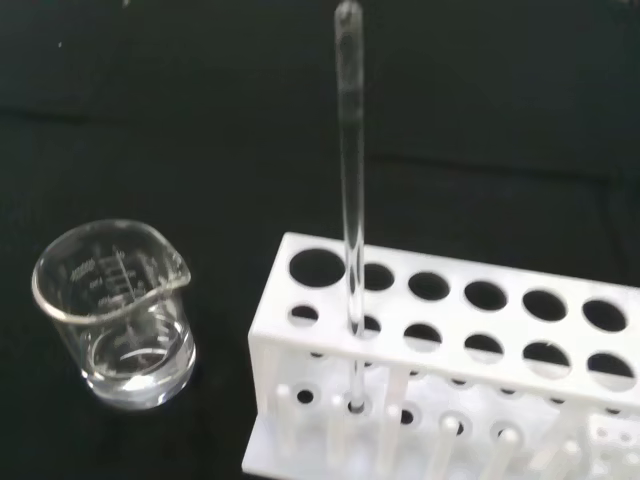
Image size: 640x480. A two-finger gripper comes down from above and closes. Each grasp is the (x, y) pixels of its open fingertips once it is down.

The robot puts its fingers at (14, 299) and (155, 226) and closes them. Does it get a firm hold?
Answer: No

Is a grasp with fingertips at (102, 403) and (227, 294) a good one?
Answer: No

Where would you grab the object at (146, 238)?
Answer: [[32, 333], [200, 270]]

